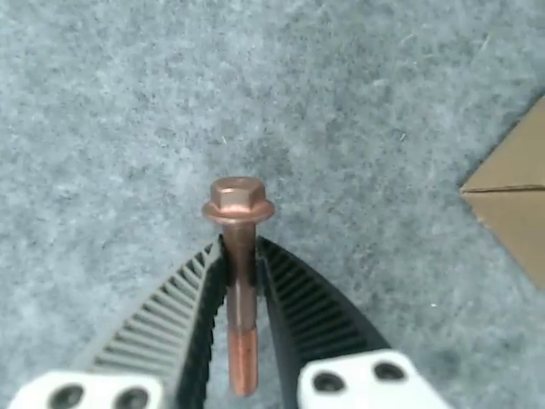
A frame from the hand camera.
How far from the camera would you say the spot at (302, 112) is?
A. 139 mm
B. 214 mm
A.
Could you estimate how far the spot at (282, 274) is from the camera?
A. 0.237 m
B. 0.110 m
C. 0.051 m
B.
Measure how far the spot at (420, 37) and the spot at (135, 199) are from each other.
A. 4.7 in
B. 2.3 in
A.
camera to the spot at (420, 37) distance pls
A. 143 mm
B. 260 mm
A.
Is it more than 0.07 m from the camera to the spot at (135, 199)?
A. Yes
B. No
A.
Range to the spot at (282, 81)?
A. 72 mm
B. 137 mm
B.
